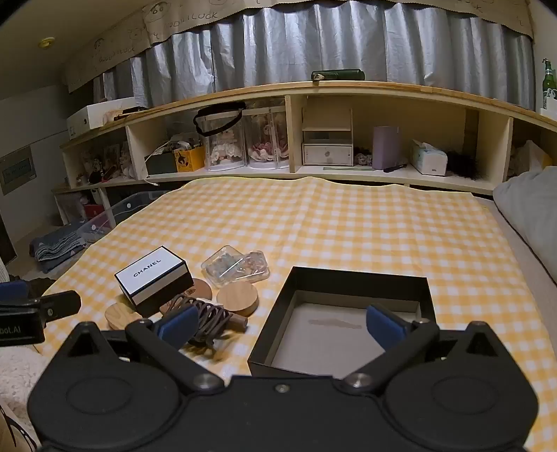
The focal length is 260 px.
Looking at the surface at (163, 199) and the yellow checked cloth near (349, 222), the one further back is the surface at (163, 199).
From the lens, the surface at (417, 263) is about 0.429 m away.
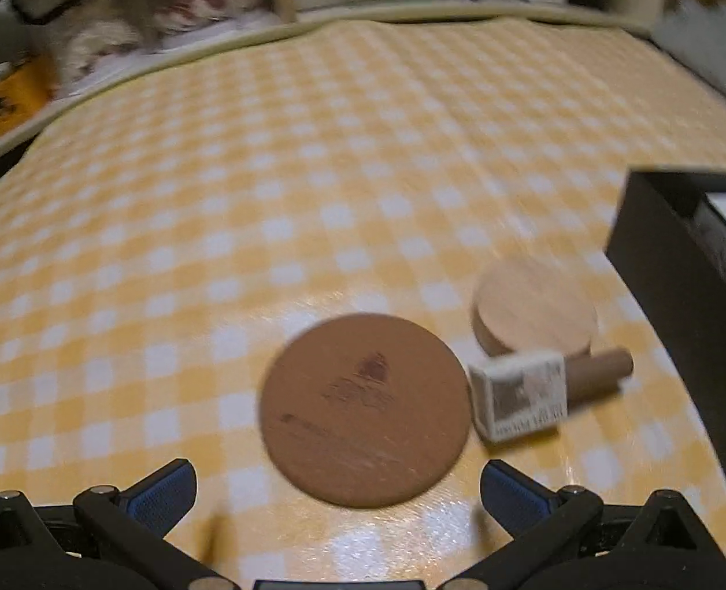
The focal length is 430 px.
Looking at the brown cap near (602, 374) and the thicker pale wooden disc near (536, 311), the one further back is the thicker pale wooden disc.
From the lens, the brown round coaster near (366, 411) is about 0.182 m away.
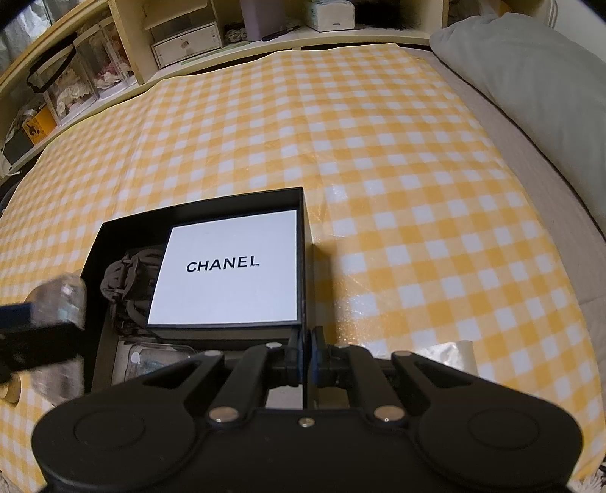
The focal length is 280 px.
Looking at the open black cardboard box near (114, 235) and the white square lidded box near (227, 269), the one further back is the open black cardboard box.
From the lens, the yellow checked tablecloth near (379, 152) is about 0.294 m away.
